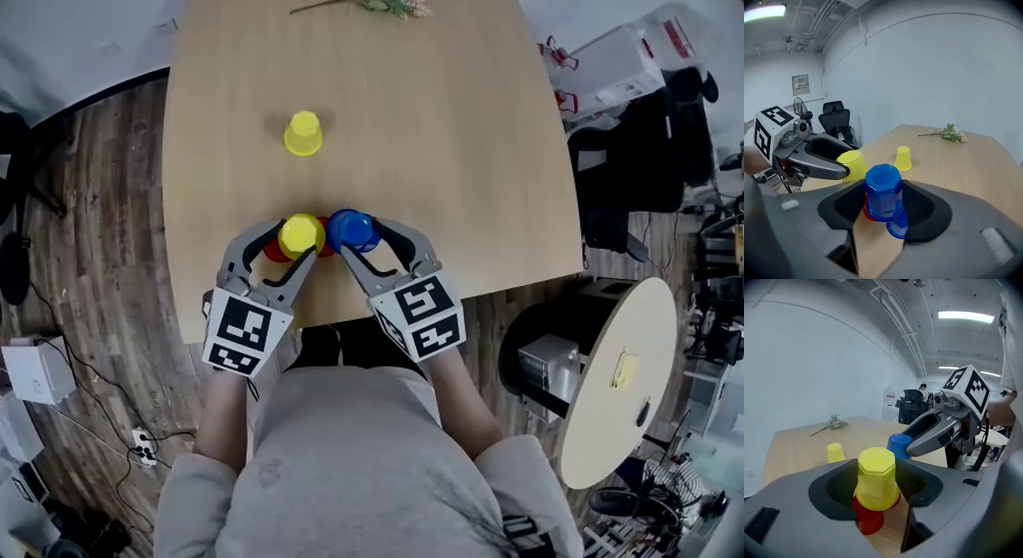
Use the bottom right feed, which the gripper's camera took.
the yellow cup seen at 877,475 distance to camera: 78 mm
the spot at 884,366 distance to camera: 1682 mm
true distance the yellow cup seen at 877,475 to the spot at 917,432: 145 mm
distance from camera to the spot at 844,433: 532 mm
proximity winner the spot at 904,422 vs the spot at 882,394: the spot at 904,422
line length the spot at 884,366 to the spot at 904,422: 1324 mm
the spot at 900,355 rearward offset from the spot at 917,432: 2092 mm
